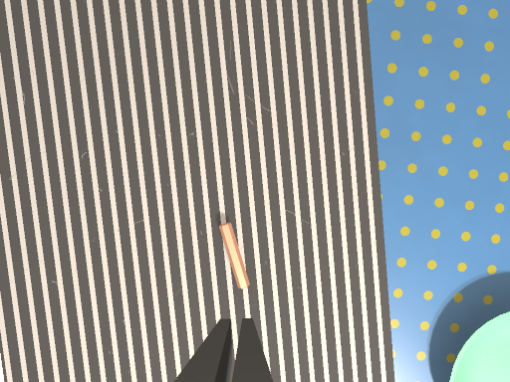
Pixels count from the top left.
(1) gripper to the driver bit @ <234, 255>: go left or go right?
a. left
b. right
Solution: a
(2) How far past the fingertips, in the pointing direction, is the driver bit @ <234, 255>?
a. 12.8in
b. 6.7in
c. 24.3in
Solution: b
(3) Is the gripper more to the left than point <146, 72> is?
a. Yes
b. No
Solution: b
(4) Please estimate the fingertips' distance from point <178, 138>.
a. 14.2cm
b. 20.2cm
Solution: b
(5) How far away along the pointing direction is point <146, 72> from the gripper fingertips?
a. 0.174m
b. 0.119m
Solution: a
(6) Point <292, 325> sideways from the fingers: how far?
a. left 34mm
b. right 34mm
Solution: b
